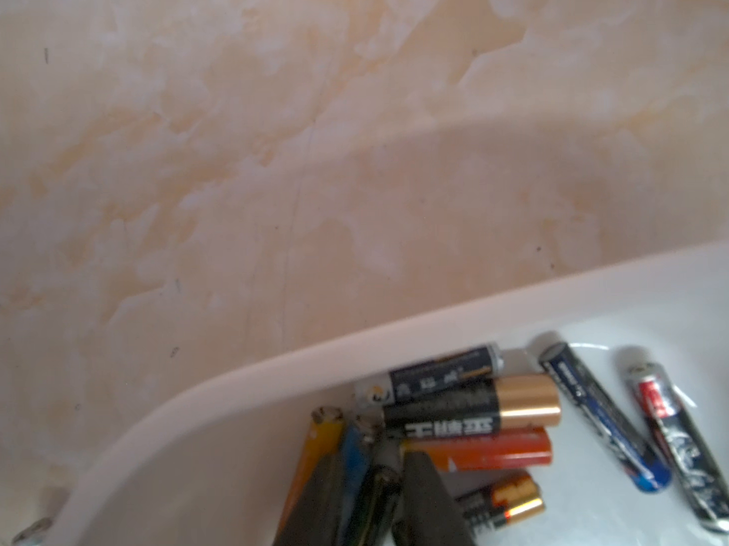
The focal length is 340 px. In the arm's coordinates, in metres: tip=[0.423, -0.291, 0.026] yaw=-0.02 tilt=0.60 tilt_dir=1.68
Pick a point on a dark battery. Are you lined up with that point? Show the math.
Dark battery: at (370, 507)
Going straight down, the gripper lands at: (369, 470)
Gap right in the image ~ 0.000 m
Gap up in the image ~ -0.009 m
Image right, in the arm's axes = (cos(yaw), sin(yaw)) = (cos(-0.02), sin(-0.02)) = (1.000, -0.020)
Image up, in the arm's axes = (-sin(yaw), cos(yaw)) = (0.020, 1.000)
Move = gap right * image right + gap up * image up = 0.000 * (1.000, -0.020) + (-0.009) * (0.020, 1.000) = (0.000, -0.009) m
New position = tip + move = (0.423, -0.291) + (0.000, -0.009) = (0.423, -0.300) m
Length of the move = sqrt(0.000**2 + (-0.009)**2) = 0.009 m
Lined up (within 0.02 m)? 0.009 < 0.02, so yes
